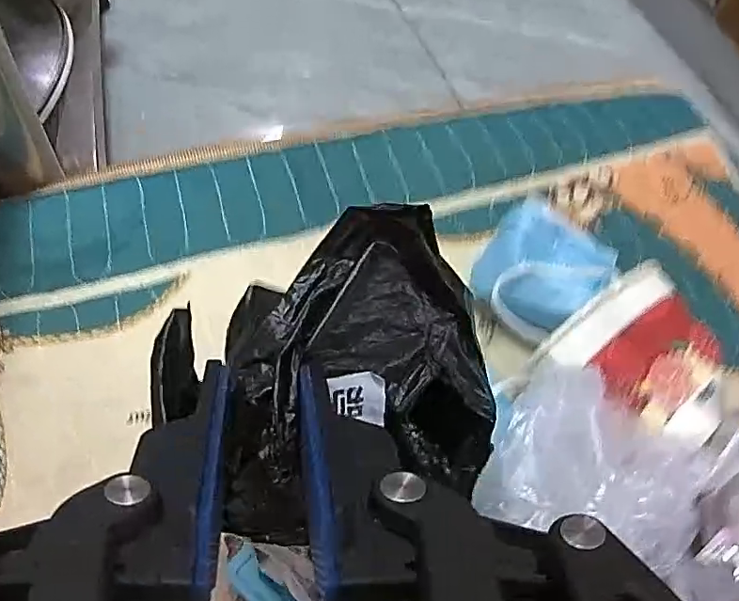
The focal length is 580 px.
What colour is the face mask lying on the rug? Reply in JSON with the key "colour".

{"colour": "light blue"}

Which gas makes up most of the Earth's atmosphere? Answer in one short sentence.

Nitrogen makes up most of the Earth's atmosphere.

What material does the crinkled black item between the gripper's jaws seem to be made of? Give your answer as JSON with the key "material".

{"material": "plastic"}

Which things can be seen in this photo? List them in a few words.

Gripper, black bag, face mask, clear plastic, red-and-white item, rug, tiled floor

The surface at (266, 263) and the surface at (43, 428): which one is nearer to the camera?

surface at (43, 428)

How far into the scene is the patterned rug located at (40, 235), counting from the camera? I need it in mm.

244

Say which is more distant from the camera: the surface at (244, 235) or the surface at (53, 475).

surface at (244, 235)

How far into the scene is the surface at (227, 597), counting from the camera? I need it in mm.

194

